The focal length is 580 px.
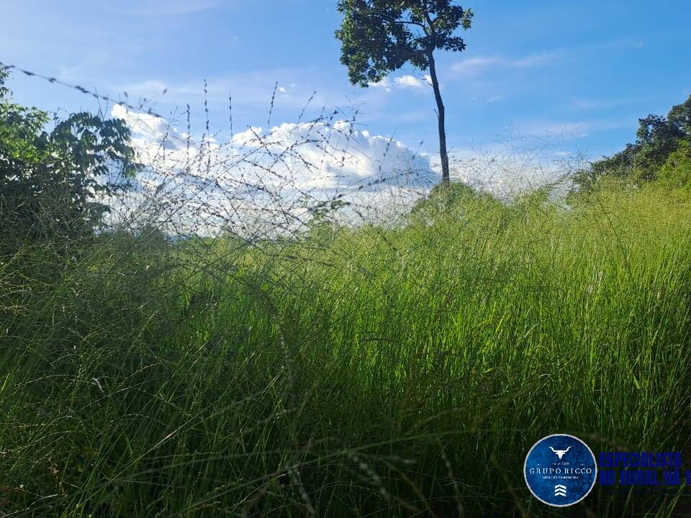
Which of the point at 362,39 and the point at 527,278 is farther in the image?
the point at 362,39

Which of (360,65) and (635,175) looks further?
(360,65)

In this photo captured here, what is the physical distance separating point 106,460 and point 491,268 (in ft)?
7.38

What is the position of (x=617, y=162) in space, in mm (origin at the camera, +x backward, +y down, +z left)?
(-16384, -2594, -7296)

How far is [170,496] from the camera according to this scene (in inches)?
59.0

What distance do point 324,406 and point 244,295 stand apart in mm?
937

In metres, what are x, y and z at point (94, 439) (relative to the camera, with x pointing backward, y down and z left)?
(-1.70, 0.54, 0.75)

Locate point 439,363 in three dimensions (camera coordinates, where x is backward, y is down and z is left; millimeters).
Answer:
(-2179, 385, -342)

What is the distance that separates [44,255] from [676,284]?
3.62 meters

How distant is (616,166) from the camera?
40.2ft

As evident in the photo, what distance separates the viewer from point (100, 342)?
6.75 ft

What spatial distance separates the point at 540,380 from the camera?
235 cm

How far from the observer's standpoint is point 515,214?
5167 millimetres

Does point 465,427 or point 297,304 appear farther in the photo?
point 297,304

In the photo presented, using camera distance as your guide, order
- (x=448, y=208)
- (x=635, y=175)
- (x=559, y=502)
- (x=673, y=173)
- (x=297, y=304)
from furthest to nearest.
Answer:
(x=673, y=173)
(x=635, y=175)
(x=448, y=208)
(x=297, y=304)
(x=559, y=502)

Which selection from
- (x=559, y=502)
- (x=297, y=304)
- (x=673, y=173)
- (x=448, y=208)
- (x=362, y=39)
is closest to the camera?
(x=559, y=502)

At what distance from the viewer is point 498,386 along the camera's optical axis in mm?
2322

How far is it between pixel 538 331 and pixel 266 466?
1457 mm

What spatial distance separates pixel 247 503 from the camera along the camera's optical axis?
1542 millimetres

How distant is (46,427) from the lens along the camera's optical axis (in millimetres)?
1748

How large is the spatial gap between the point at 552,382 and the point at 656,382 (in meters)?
0.51

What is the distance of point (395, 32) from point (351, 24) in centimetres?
115

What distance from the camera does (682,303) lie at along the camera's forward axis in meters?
3.35
